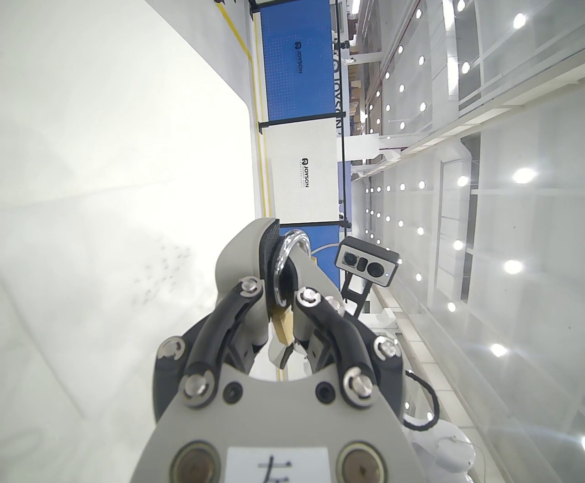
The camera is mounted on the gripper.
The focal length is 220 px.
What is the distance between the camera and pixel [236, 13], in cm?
217.1

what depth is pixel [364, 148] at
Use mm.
10189

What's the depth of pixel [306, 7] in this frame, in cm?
250.5

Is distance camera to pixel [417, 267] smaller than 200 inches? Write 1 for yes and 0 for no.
0

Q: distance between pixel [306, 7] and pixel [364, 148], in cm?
857.6

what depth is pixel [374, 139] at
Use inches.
391.3

